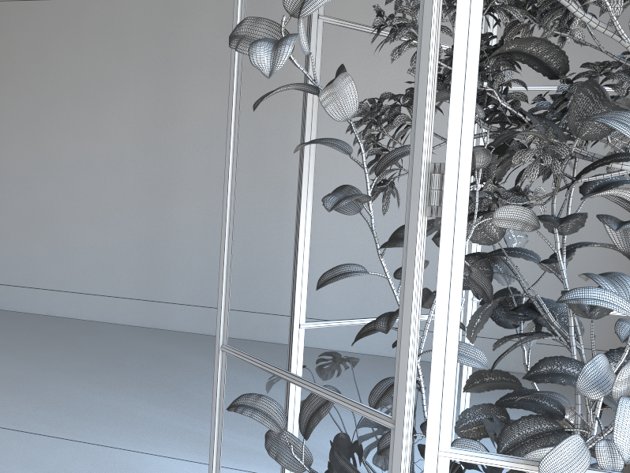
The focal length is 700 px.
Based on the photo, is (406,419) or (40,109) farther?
(40,109)

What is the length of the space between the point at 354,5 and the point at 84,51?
3217mm

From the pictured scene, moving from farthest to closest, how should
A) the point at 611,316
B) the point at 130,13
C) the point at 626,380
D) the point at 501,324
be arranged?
the point at 130,13 > the point at 611,316 > the point at 501,324 > the point at 626,380

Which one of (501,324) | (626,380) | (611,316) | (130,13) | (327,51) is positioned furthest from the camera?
(130,13)

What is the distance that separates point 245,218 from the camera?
7687 millimetres

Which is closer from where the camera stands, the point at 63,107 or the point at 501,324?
the point at 501,324

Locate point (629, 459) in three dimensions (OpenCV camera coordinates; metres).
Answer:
(0.50, 0.36, 1.14)

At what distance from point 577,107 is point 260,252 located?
226 inches

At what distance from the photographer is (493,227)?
2.31 m

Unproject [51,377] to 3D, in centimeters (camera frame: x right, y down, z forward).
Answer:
(-219, 117, 576)

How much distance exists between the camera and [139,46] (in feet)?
26.0

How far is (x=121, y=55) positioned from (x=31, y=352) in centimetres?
352

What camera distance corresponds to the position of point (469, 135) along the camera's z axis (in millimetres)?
1380

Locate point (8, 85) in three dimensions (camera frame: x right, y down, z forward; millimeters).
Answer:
(-3726, -1832, 8362)

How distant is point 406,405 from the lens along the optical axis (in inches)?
56.7

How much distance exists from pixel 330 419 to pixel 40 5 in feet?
20.1

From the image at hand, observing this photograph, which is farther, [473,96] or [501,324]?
[501,324]

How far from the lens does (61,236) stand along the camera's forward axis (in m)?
8.27

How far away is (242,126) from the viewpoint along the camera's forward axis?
7.65 metres

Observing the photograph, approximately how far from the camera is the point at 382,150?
2.50 meters

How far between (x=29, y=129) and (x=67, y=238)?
4.58ft

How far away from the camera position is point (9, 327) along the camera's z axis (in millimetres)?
7551

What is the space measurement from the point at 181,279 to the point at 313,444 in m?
3.71
